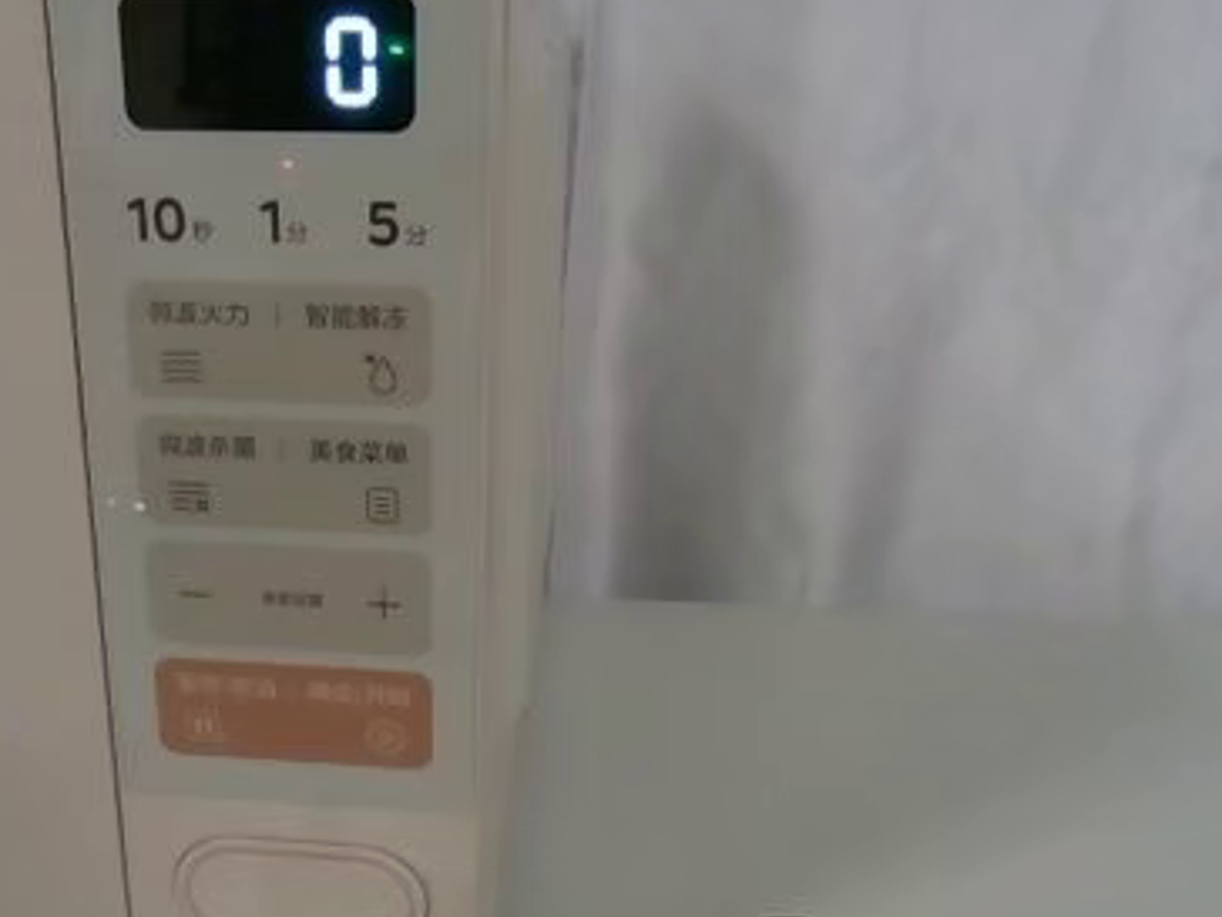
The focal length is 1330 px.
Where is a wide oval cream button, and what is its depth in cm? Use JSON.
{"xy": [297, 895], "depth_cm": 29.7}
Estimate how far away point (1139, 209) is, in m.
0.548
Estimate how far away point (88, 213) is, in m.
0.245
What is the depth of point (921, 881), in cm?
37.3
